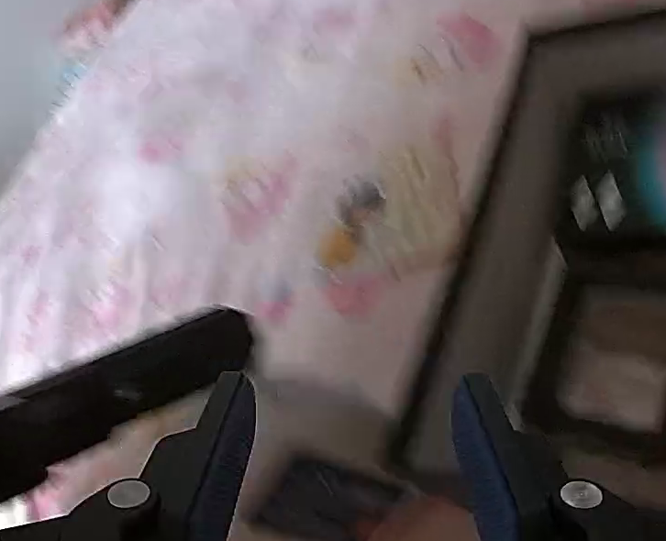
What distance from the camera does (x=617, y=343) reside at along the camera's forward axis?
0.23 m

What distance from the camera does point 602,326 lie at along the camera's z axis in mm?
235

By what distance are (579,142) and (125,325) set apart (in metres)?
0.41

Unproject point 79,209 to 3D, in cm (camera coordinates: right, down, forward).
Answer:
(-35.3, -8.1, 72.9)

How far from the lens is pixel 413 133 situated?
431 mm

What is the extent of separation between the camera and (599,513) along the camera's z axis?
6.1 cm

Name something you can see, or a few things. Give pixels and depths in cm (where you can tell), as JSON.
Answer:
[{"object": "wet-wipe pack", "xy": [325, 491]}, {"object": "small snack packet", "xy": [383, 206], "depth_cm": 40.7}, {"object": "black box", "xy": [496, 197], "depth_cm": 24.6}]

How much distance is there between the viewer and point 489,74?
1.366ft

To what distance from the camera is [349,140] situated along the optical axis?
46.9cm

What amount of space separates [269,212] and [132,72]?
625 millimetres

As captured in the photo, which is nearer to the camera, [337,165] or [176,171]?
[337,165]

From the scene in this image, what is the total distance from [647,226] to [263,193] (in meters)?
0.34

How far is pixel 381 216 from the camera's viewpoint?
0.40m

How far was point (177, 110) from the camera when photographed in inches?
28.00

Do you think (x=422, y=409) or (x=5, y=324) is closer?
(x=422, y=409)

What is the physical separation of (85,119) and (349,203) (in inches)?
29.39

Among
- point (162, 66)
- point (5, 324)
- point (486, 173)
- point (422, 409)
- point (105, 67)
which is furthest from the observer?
point (105, 67)

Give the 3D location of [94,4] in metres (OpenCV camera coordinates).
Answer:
(-1.084, -1.177, 2.174)
